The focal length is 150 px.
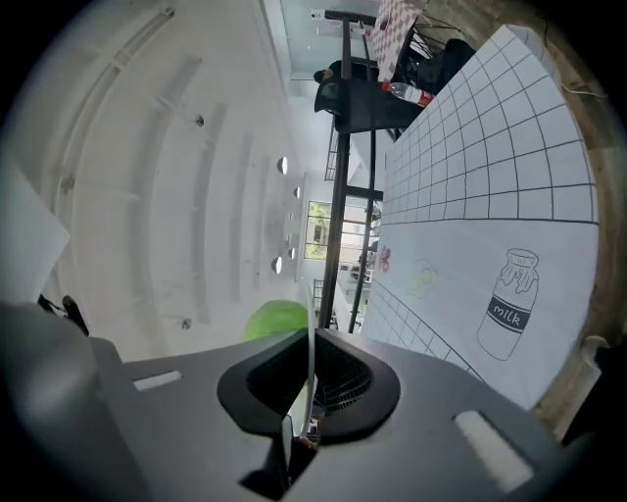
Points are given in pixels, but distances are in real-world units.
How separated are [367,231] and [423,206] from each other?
0.483 meters

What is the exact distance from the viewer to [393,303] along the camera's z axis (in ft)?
1.836

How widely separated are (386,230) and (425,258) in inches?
12.68

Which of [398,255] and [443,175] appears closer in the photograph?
[443,175]

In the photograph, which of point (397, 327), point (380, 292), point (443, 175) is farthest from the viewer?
point (380, 292)

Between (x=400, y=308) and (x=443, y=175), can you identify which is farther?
(x=400, y=308)

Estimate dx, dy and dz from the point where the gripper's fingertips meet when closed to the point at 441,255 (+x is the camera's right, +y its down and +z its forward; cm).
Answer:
(36.3, -4.9, 23.5)

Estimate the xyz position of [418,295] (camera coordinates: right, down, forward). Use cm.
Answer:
(33.9, 13.5, 41.5)

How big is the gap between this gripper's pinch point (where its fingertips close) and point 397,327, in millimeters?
563

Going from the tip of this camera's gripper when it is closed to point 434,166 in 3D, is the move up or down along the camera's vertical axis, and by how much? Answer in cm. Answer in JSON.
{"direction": "up", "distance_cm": 33.7}

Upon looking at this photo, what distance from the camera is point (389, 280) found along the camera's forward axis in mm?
625

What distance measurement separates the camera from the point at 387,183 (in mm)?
710

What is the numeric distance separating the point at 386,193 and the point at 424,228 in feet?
1.271

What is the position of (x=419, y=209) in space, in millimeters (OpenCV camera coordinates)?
(372, -158, 448)

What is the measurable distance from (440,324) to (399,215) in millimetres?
460

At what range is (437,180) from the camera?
35.3 centimetres

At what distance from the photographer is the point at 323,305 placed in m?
0.921

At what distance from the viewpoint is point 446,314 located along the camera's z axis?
0.291m

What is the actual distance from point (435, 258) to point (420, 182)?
281 millimetres

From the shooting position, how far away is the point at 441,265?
0.337 metres

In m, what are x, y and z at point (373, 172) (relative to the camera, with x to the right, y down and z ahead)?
(0.388, -0.536, 0.859)

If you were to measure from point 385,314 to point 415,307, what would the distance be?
0.212m

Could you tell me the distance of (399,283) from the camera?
542mm

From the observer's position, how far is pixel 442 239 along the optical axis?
0.341 metres

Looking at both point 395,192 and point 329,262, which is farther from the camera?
point 329,262

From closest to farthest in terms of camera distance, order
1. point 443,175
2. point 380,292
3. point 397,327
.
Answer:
1. point 443,175
2. point 397,327
3. point 380,292
